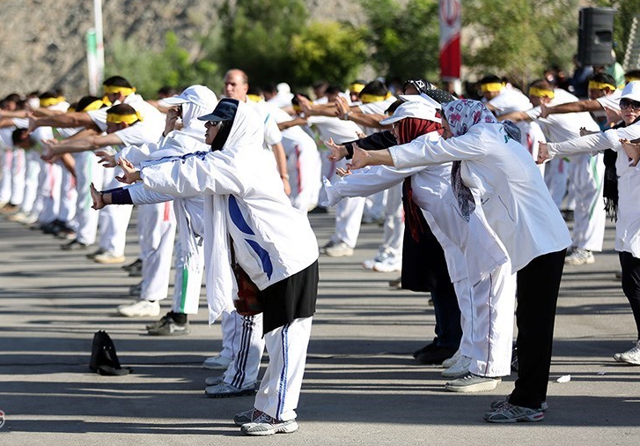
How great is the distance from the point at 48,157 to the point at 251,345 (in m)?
3.64

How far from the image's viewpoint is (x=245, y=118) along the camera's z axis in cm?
712

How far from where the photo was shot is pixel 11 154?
81.7 ft

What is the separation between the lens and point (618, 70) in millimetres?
17424

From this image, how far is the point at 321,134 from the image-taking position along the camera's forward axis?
619 inches

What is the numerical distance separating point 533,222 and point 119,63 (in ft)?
148

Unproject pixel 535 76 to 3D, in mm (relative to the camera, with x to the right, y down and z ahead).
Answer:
(6320, -4295, 35355)

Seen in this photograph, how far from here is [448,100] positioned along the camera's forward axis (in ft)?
27.9

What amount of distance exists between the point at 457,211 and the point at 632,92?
1792mm

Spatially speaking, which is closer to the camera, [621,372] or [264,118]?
[621,372]

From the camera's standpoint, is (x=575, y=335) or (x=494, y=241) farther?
(x=575, y=335)

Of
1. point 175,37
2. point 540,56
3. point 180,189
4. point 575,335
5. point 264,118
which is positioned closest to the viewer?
point 180,189

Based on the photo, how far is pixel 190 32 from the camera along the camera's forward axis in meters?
57.8

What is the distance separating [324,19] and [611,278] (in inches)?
1713

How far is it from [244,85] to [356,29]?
33.2 meters

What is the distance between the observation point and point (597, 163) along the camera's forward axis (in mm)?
14263

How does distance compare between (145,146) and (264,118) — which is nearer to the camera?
(145,146)

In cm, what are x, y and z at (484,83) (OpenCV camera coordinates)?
(184, -156, 1348)

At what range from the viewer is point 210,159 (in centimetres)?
694

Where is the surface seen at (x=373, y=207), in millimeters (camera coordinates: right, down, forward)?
(883, -253, 19808)

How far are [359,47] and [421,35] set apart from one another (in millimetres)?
3982

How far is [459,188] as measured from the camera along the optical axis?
752cm

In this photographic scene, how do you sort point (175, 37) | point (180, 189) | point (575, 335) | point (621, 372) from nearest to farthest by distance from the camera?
point (180, 189) → point (621, 372) → point (575, 335) → point (175, 37)
